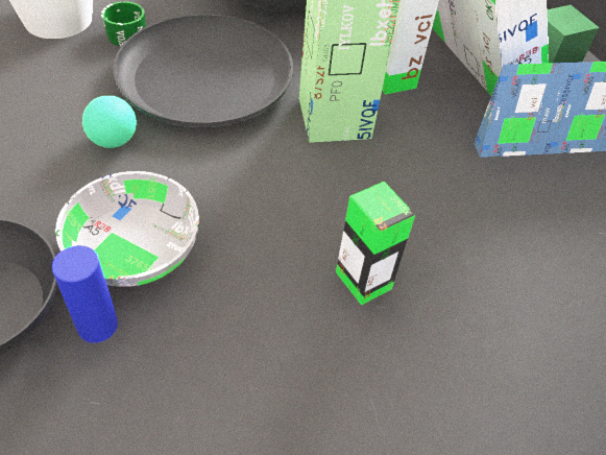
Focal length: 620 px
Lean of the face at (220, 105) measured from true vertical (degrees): 90
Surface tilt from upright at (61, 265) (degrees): 90
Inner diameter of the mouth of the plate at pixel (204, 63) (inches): 5.9
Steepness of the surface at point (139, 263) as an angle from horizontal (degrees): 0
